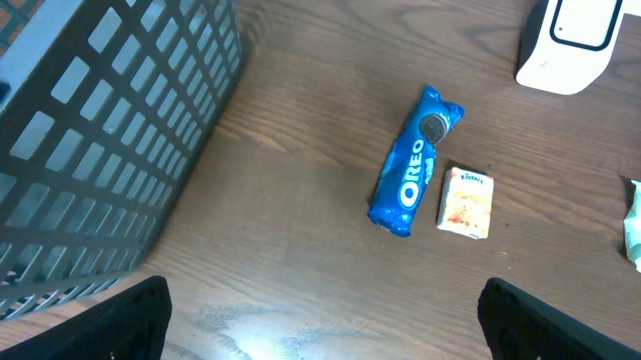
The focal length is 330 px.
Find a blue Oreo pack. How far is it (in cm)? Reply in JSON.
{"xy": [408, 169], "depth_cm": 38.6}
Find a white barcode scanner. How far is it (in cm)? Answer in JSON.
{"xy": [573, 26], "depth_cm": 39.2}
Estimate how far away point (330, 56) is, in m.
0.463
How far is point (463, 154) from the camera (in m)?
0.423
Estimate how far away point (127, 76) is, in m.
0.223
